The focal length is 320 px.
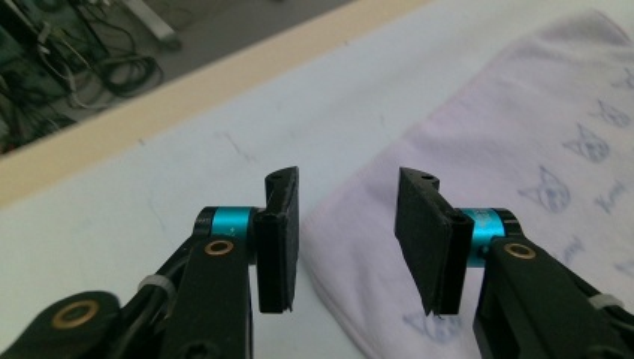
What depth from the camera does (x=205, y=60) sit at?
1261 millimetres

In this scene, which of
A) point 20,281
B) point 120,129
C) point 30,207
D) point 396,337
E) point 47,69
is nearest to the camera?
point 396,337

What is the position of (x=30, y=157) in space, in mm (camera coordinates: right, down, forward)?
(-225, -16, 253)

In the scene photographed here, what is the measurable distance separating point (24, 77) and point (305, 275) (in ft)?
4.650

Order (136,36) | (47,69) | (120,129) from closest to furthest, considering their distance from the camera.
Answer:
(120,129) → (47,69) → (136,36)

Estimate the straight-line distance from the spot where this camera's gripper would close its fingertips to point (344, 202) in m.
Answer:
0.100

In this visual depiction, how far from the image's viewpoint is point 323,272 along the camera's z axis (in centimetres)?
18.8

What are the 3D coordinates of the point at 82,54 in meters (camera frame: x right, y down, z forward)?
(-0.885, -0.472, 1.221)

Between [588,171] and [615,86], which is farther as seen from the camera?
[615,86]

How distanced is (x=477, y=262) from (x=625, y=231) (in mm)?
195

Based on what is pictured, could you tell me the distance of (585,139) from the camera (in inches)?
9.50

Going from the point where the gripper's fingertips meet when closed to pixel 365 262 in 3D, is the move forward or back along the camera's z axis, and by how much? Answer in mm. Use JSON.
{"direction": "forward", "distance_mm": 78}

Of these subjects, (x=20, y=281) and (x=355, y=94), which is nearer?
(x=20, y=281)

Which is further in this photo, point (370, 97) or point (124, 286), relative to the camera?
point (370, 97)

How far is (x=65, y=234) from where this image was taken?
20.7 centimetres

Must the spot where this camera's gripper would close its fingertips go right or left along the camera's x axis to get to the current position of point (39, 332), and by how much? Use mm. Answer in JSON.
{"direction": "left", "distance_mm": 54}

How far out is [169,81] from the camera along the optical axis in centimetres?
119.9

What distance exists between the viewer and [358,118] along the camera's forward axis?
0.250 meters

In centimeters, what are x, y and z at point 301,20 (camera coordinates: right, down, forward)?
(-6.1, -67.9, 138.2)

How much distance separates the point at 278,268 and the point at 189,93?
0.244 metres

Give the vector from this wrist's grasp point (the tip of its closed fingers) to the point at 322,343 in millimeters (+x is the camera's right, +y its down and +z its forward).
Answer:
(-7, 80, 56)

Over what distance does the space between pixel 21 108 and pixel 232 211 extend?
1468 mm

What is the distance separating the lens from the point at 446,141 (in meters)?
0.237

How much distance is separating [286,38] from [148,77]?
1.111 meters

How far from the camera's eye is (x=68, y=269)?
195mm

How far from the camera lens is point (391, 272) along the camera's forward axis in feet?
0.611

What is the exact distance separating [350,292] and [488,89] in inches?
8.26
